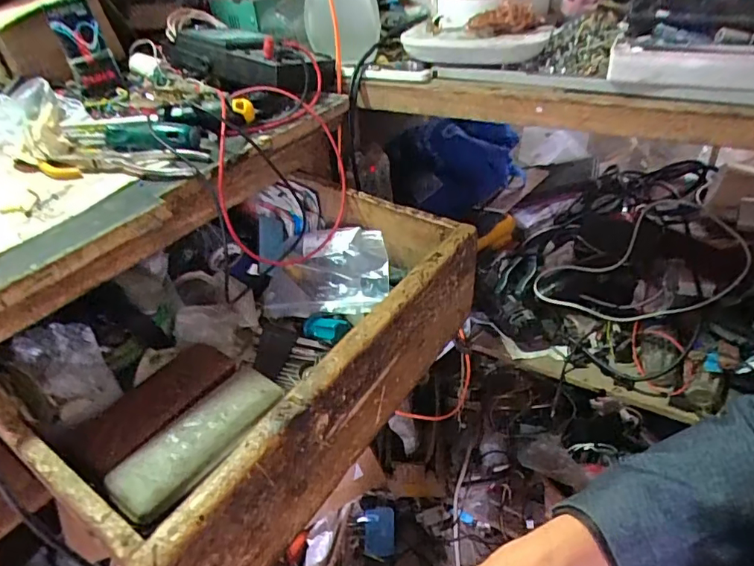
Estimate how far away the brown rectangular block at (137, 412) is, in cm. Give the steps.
Edges: (73, 464), (215, 349)
Real size ≈ 16.3 cm
Apparent size = sqrt((215 - 73)^2 + (464 - 349)^2) = 183 px
Focal length ≈ 520 px
Depth = focal length * real size / apparent size = 520 * 16.3 / 183 = 46.3 cm
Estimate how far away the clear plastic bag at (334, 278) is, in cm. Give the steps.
Edges: (265, 289), (390, 288)
Real size ≈ 13.6 cm
Apparent size = sqrt((390 - 265)^2 + (289 - 288)^2) = 125 px
Depth = focal length * real size / apparent size = 520 * 13.6 / 125 = 56.6 cm
